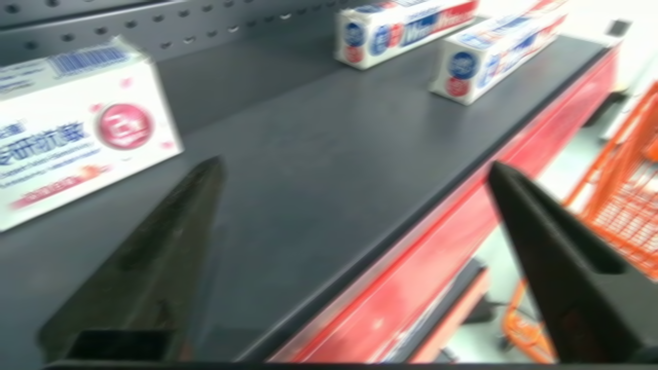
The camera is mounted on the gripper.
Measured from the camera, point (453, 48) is 26.2 centimetres away.
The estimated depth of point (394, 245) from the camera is 17.9 centimetres.
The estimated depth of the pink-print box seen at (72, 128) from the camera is 18.1 centimetres.
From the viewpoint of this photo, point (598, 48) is 35.5 centimetres away.
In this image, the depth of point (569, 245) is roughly 8.5 centimetres.
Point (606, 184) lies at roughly 71.7 centimetres from the camera.
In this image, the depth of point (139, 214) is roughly 19.4 centimetres.
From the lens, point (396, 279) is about 18.0 centimetres away.
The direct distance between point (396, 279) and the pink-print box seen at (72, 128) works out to 19.4 centimetres.
